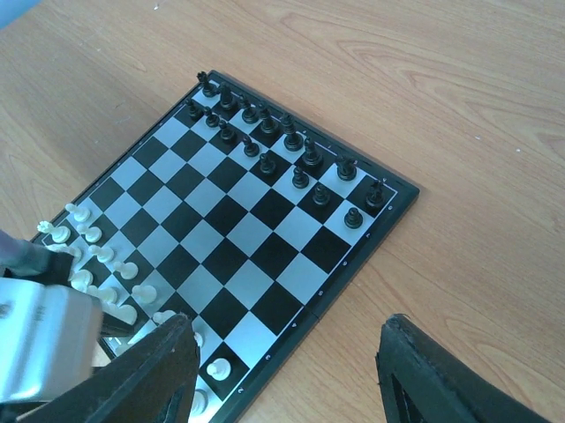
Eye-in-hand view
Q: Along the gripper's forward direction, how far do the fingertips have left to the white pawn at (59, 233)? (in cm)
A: The gripper's remaining advance to be level with the white pawn at (59, 233) is 22.9 centimetres.
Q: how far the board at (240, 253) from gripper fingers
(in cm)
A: Right now, the board is 21.6 centimetres from the gripper tips.
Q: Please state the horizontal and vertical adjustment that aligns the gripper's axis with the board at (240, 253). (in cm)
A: The alignment correction needed for the board at (240, 253) in the end effector's frame is 4.2 centimetres left and 9.6 centimetres down.
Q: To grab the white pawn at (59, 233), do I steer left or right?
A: To center on the white pawn at (59, 233), the arm must translate left.
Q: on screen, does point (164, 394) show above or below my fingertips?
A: In the 2D image, point (164, 394) is below the fingertips.
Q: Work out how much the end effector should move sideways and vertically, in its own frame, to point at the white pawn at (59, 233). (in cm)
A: In the tool frame, pointing the fingers straight at the white pawn at (59, 233) calls for a shift of 23.3 centimetres left and 10.1 centimetres down.
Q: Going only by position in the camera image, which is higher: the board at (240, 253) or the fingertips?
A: In the camera image, the board at (240, 253) appears higher than the fingertips.
